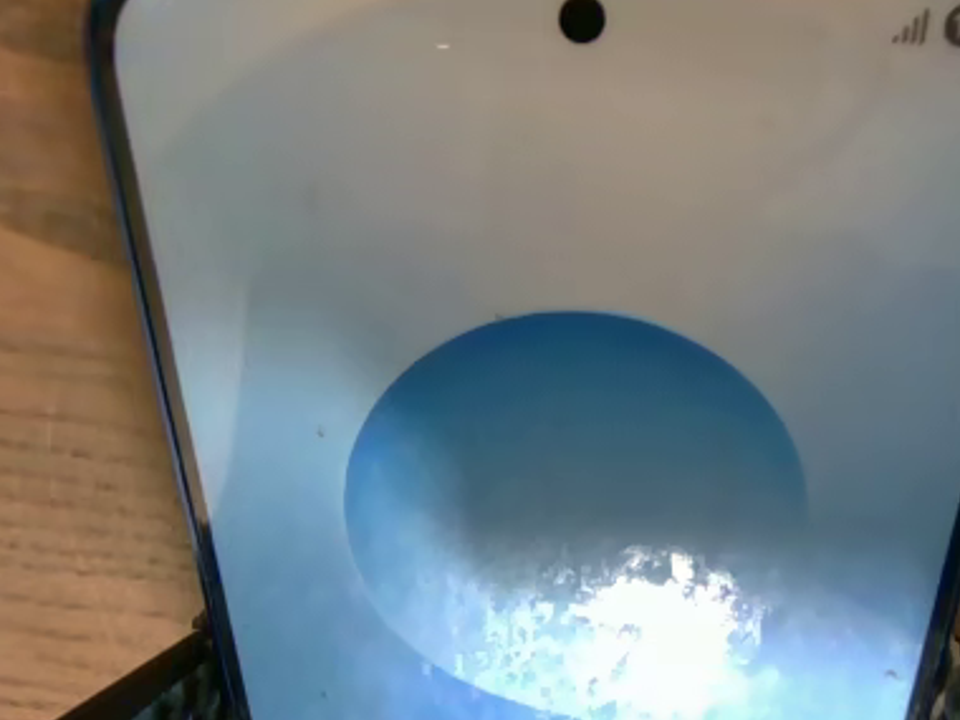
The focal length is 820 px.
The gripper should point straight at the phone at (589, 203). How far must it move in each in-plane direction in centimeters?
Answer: 0.2 cm right and 5.7 cm up.
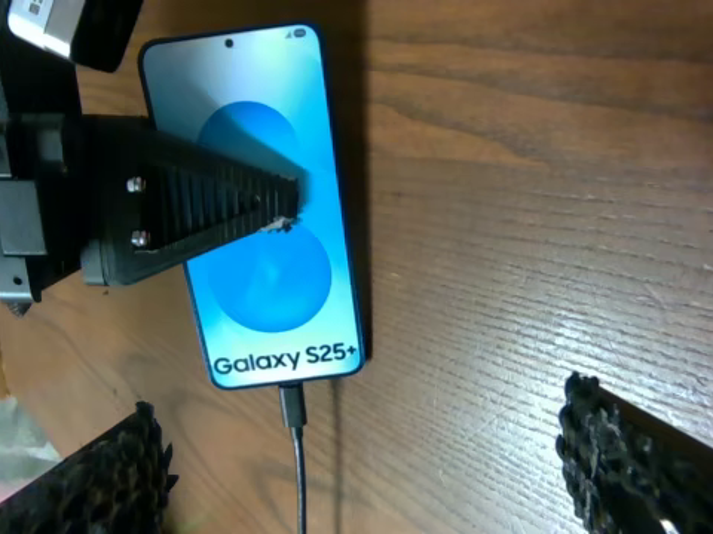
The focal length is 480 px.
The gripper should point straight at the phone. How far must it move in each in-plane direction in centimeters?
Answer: 4.6 cm left and 5.7 cm up.
